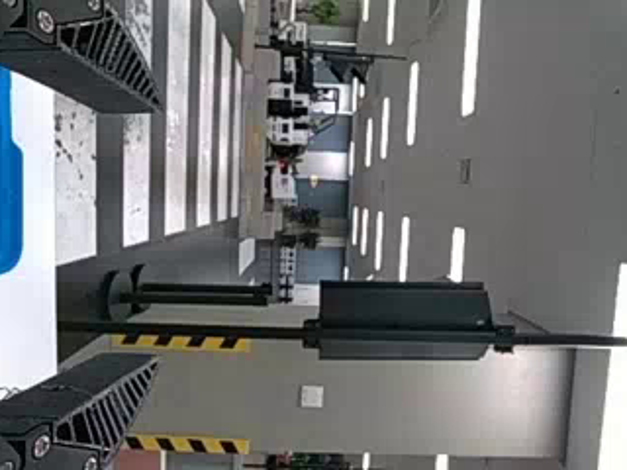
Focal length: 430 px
Question: Which is closest to the camera between pixel x=171, y=443 and the dark panel located at x=400, y=320?
Answer: dark panel located at x=400, y=320

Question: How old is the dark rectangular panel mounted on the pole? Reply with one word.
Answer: Unknown

Question: need distance pixel x=171, y=443 to the dark panel located at x=400, y=320
In m, please. Digits only.
Answer: 1.67

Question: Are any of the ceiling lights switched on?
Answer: Yes, several are lit.

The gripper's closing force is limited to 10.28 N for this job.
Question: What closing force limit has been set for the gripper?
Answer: 10.28 N

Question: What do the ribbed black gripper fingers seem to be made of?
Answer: Probably plastic or rubber

